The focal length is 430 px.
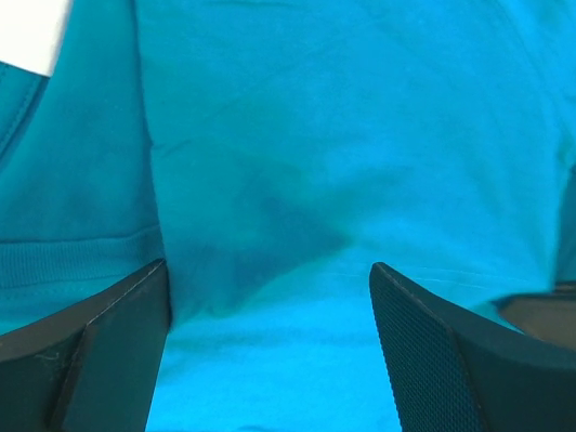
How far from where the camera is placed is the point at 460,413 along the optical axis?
0.252ft

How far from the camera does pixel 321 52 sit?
147mm

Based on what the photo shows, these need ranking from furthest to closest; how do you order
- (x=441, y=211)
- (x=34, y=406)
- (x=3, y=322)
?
(x=441, y=211) > (x=3, y=322) > (x=34, y=406)

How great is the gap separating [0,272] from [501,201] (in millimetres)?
207

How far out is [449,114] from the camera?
174mm

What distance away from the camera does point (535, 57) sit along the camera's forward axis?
0.176 meters

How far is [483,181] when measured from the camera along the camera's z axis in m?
0.193

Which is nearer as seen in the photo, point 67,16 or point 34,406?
point 34,406

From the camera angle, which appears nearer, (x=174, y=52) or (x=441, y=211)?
(x=174, y=52)

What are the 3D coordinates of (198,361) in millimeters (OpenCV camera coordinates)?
(-39, 64, 184)

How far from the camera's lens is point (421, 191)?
183 millimetres

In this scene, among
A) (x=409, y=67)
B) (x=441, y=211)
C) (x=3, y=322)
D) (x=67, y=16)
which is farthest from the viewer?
(x=441, y=211)

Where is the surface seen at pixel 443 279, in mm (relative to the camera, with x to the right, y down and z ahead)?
(75, 31, 208)

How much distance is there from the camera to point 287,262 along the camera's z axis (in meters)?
0.176

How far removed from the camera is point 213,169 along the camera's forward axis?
0.149 meters

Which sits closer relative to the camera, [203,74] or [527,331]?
[203,74]

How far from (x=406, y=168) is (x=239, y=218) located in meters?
0.072

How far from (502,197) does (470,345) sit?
14.5 cm

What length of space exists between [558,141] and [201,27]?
0.167 meters

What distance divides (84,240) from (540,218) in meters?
0.209

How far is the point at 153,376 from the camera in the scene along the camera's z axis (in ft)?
0.408

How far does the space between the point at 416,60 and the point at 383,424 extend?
7.96 inches

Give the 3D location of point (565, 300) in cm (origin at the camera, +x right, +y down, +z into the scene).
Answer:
(12.0, 3.6, 18.5)
